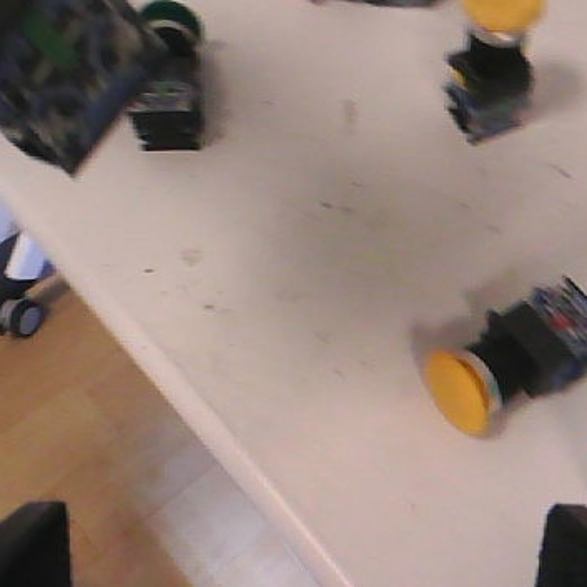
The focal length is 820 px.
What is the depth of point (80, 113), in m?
0.281
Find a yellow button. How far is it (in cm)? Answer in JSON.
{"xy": [459, 391], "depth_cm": 34.7}
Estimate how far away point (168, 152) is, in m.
0.444
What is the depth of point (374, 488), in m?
0.353
